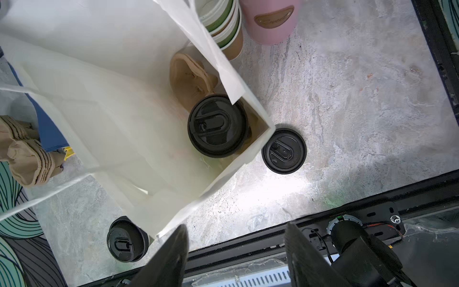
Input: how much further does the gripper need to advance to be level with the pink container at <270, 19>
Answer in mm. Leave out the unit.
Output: 232
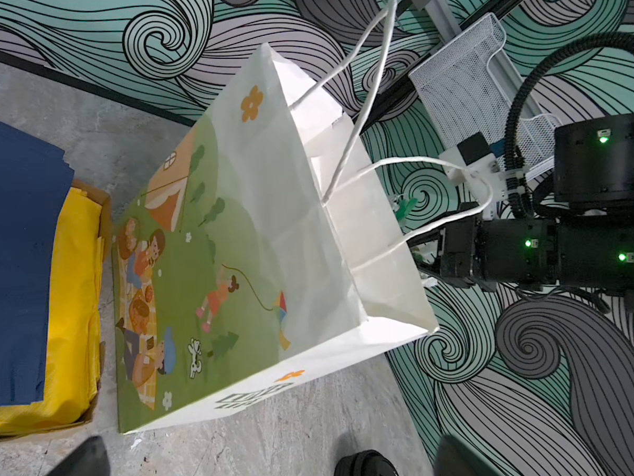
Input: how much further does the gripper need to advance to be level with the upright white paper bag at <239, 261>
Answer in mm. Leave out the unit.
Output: 160
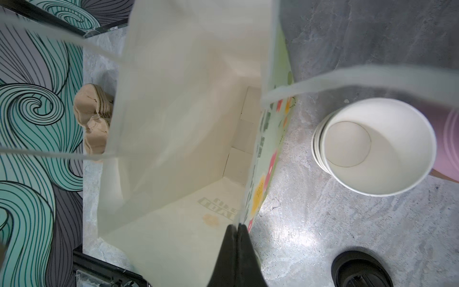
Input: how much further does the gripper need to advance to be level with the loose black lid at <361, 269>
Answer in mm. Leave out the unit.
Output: 88
